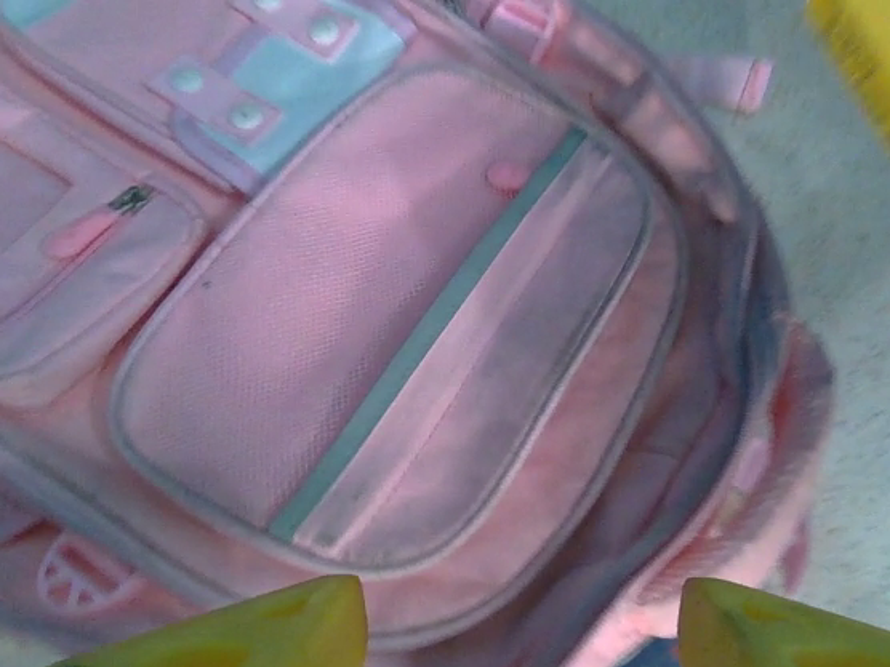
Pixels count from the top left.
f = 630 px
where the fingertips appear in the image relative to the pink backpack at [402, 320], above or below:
Below.
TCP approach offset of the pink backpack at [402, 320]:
14.6 cm.
